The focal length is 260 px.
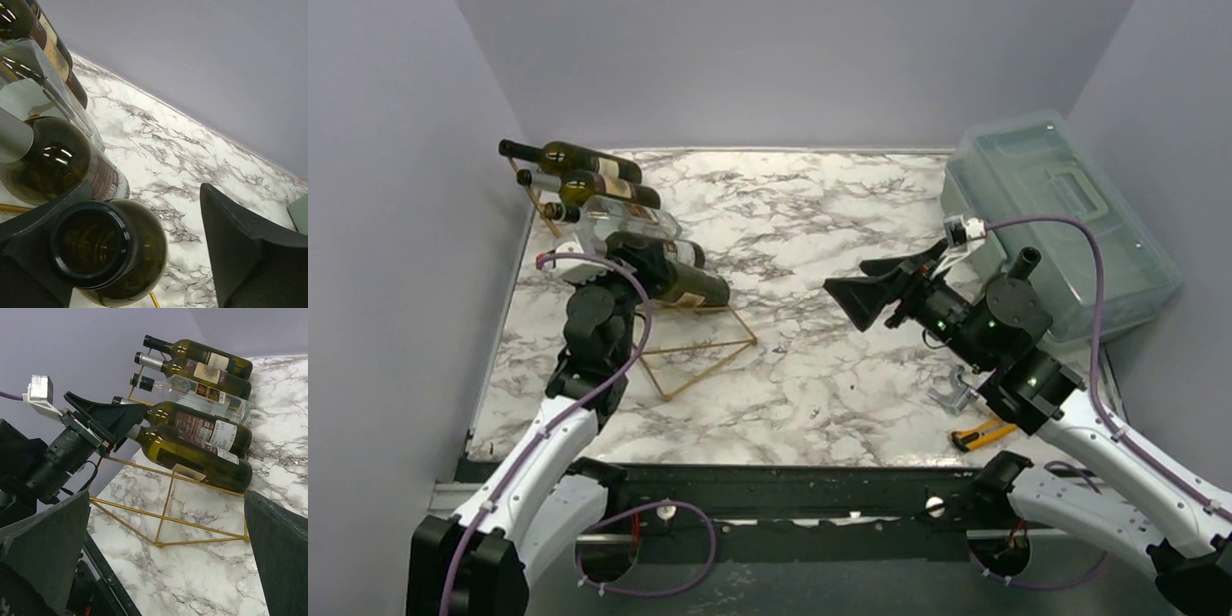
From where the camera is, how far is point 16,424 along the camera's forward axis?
2.224ft

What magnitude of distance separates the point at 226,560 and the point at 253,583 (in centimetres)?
6.1

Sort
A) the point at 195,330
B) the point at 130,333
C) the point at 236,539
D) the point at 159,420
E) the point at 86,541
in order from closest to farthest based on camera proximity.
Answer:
the point at 236,539, the point at 159,420, the point at 86,541, the point at 130,333, the point at 195,330

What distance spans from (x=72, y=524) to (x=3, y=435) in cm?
28.1

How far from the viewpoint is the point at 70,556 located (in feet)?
0.415

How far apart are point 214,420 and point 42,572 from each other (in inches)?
18.64

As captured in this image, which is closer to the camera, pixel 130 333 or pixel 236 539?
pixel 236 539

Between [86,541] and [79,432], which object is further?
[86,541]

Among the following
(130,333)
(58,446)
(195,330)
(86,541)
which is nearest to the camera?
(58,446)

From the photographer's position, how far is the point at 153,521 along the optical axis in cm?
60.4

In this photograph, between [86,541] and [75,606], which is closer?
[75,606]

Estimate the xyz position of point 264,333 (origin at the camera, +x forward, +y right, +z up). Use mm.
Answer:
(709, 307, 358)

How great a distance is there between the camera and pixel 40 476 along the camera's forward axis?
388mm

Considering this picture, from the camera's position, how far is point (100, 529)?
70.2 cm

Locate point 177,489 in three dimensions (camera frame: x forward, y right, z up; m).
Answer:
(0.625, 0.056, -0.065)

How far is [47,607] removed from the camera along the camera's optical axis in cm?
10.5

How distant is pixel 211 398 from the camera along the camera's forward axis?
0.579 metres

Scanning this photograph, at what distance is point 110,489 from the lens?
0.792m

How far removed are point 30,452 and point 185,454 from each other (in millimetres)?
236

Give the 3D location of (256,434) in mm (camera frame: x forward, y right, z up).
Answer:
(583, 234, 64)

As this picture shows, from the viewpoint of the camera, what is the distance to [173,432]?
17.64 inches

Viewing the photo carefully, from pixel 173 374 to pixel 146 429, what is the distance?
0.708ft

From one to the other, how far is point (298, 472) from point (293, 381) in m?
0.276
